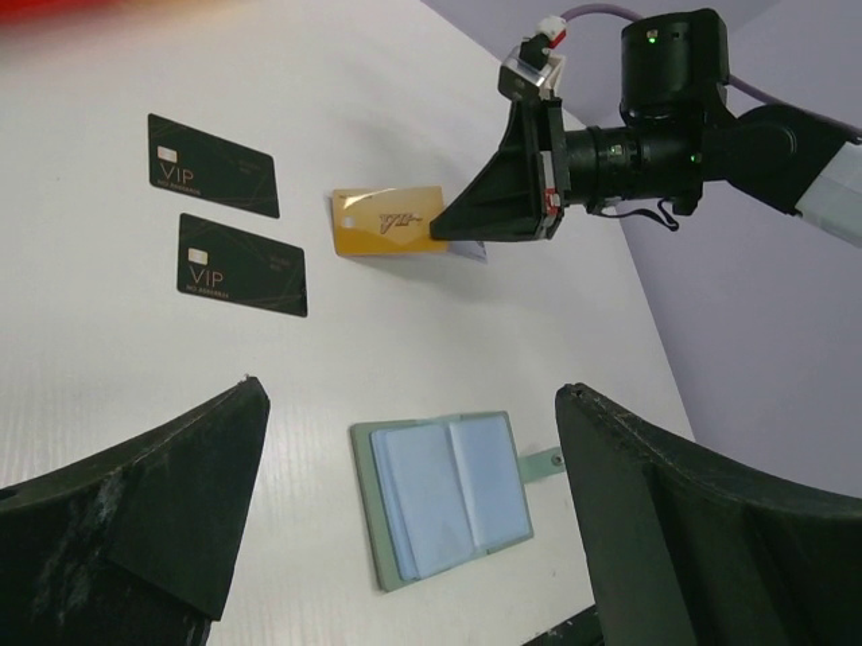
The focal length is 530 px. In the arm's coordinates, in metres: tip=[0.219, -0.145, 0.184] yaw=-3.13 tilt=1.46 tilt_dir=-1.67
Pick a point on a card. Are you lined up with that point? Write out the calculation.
Card: at (198, 164)
Going straight down, the gripper lands at: (179, 501)
Gap right in the image ≈ -0.040 m (measured in the arm's xy plane; from this camera angle, the point appears right of the landing spot)
Gap up in the image ≈ 0.202 m
Image right, in the arm's axes = (cos(yaw), sin(yaw)) = (cos(-3.13), sin(-3.13)) = (-1.000, -0.012)
Image up, in the arm's axes = (-sin(yaw), cos(yaw)) = (0.012, -1.000)
Move = gap right × image right + gap up × image up = -0.040 × (-1.000, -0.012) + 0.202 × (0.012, -1.000) = (0.042, -0.202) m
New position = tip + move = (0.219, -0.145) + (0.042, -0.202) = (0.261, -0.347) m
Length of the move = √(0.042² + (-0.202)²) = 0.206 m
Lined up (within 0.02 m)? 0.206 ≥ 0.02, so no
